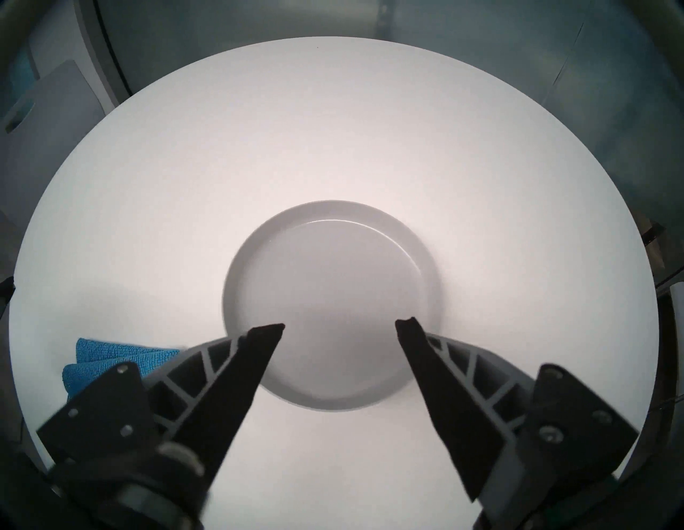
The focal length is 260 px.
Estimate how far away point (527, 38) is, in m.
0.469
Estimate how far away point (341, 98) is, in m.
0.380
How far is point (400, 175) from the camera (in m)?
0.308
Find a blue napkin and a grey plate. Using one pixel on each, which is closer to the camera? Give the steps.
Blue napkin: pixel (96, 356), depth ≈ 18.8 cm
Grey plate: pixel (333, 269), depth ≈ 24.4 cm
Depths: 18.8 < 24.4
Closer: blue napkin
